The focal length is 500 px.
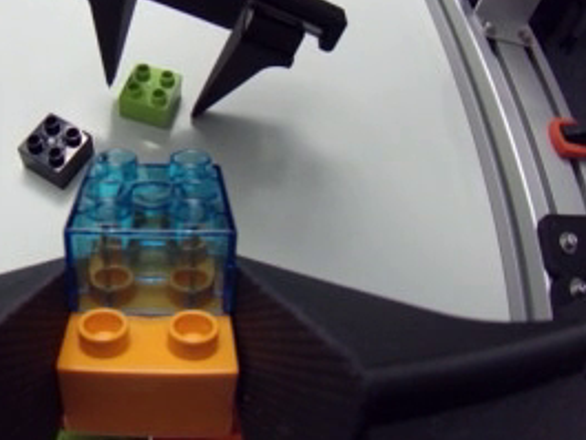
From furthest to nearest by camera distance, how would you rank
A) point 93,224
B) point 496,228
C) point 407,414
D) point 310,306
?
1. point 496,228
2. point 93,224
3. point 310,306
4. point 407,414

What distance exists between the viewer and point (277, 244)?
28.2 cm

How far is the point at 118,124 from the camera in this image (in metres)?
0.291

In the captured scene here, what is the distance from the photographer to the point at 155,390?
0.086 m

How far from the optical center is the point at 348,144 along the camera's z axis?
0.326m

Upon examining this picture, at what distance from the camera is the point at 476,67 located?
0.351 meters

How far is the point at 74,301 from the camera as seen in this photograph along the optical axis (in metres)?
0.092

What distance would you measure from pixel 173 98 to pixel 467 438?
0.279 metres

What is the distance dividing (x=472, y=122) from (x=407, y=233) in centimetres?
11.4

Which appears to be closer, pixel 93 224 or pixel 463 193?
pixel 93 224

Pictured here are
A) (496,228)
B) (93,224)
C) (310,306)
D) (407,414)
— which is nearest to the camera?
(407,414)

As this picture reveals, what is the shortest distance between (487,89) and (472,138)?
3.8 centimetres

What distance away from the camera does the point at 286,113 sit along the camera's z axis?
0.326m

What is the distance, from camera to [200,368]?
0.286 ft

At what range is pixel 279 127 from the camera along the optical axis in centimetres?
32.0

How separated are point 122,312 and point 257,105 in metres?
0.248

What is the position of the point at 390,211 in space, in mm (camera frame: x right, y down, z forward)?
(61, -4, 311)

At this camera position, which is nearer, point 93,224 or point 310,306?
point 310,306

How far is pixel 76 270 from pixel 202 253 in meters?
0.025

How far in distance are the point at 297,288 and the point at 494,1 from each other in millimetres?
360

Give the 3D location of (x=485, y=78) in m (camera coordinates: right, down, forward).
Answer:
(0.145, -0.093, 0.338)

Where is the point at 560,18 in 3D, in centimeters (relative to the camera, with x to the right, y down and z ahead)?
(112.2, -70.3, 169.0)

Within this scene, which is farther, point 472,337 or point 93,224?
point 93,224
